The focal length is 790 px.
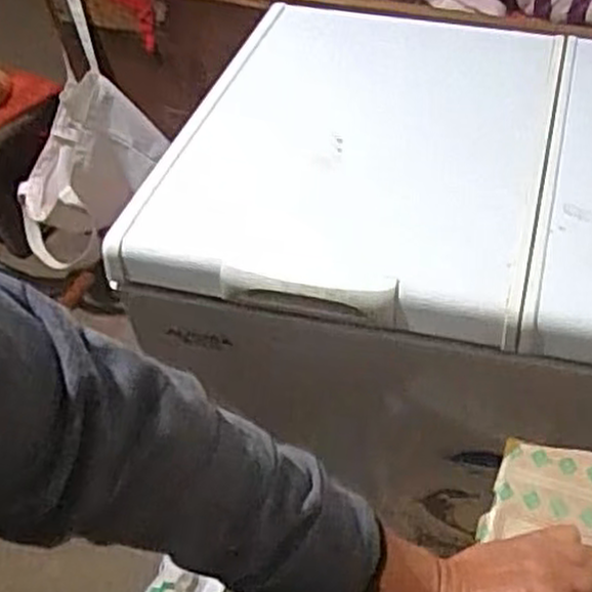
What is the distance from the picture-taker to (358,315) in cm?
78.8

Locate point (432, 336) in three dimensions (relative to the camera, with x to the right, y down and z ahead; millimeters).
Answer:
(136, 40, 781)

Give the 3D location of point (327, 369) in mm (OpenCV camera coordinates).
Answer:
(61, 130, 1466)

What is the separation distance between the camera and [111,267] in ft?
2.869

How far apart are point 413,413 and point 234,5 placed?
766 millimetres

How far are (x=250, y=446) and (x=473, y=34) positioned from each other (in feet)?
2.686

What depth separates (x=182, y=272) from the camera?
0.835m

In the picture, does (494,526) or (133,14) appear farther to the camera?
(133,14)

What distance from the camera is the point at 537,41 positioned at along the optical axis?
1.063 metres

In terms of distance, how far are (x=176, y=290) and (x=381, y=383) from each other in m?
0.658

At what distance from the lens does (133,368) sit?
41.4cm

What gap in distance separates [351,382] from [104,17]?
800 mm

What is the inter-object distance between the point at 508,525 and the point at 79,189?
1.275 meters

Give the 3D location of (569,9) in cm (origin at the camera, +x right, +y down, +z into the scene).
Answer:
(52.2, -54.7, 141.1)

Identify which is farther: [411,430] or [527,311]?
[411,430]

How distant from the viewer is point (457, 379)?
1.295 m

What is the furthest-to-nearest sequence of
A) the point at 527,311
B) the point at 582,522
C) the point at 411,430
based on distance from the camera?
the point at 411,430 → the point at 527,311 → the point at 582,522

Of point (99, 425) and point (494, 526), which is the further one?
point (494, 526)

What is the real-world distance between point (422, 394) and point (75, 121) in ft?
2.868

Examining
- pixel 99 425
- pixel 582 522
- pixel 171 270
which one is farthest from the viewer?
pixel 171 270

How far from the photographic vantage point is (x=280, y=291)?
79.9cm

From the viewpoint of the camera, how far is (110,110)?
5.296ft

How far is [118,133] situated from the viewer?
1.631 m
